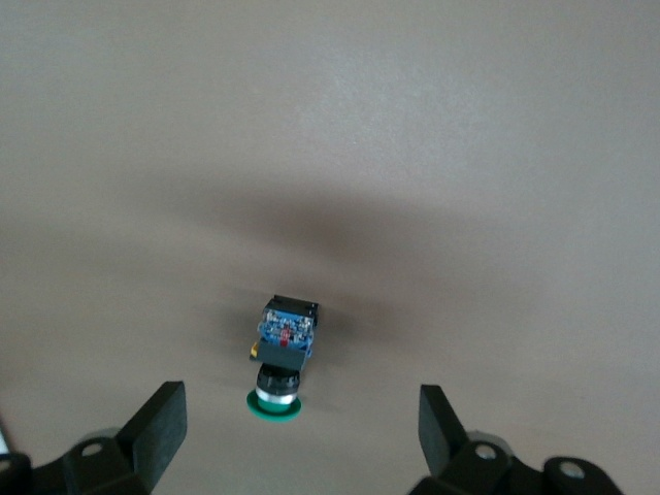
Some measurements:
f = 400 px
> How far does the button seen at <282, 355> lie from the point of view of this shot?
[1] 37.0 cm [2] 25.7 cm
2
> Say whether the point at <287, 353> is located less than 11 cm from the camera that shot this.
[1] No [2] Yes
1
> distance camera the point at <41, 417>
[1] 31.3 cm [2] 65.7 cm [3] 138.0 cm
1
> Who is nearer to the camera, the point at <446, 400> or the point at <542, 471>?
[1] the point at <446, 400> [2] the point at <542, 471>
2
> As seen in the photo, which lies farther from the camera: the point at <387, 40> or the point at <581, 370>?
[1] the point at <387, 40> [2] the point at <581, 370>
2
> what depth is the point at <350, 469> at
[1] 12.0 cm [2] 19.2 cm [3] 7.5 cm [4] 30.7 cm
4
